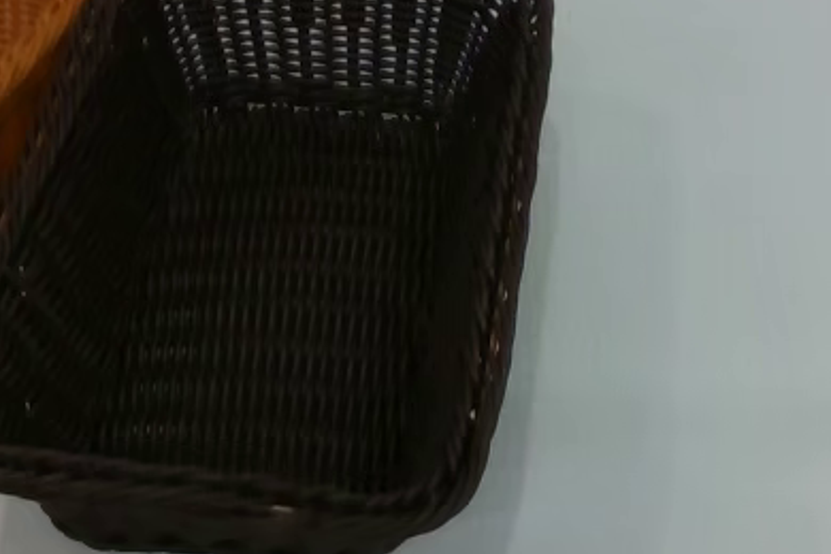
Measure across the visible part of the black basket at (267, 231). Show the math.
Physical size ≈ 20.5 cm
Opposite edges: (13, 174), (517, 305)
Size in the image = √((517 - 13)² + (305 - 174)²) = 521 px
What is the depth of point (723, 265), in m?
0.602
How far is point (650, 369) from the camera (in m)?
0.569
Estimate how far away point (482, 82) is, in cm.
62.5
